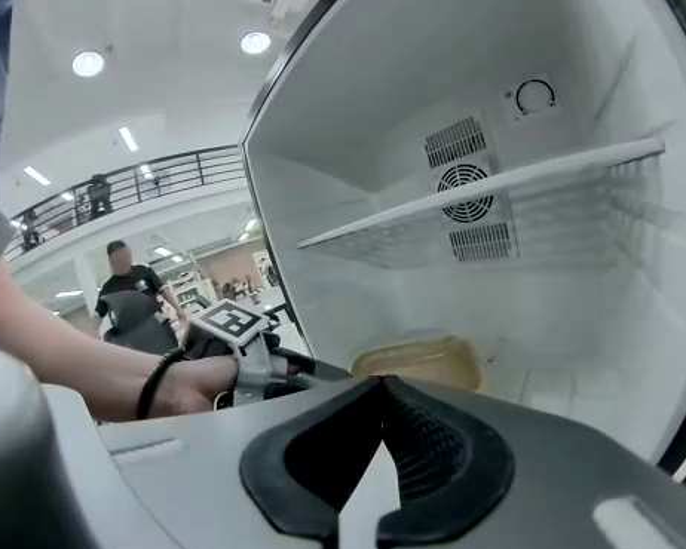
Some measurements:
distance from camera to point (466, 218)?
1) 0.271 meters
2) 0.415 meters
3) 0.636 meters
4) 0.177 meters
1) 0.271 meters
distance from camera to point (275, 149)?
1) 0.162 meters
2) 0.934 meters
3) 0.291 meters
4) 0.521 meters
3) 0.291 meters
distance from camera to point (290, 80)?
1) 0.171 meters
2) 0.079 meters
1) 0.171 meters
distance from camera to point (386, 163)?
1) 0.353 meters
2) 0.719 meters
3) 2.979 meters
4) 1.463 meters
1) 0.353 meters
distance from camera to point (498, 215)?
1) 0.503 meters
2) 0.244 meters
2) 0.244 meters
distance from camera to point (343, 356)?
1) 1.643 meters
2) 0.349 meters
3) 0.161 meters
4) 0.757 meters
2) 0.349 meters
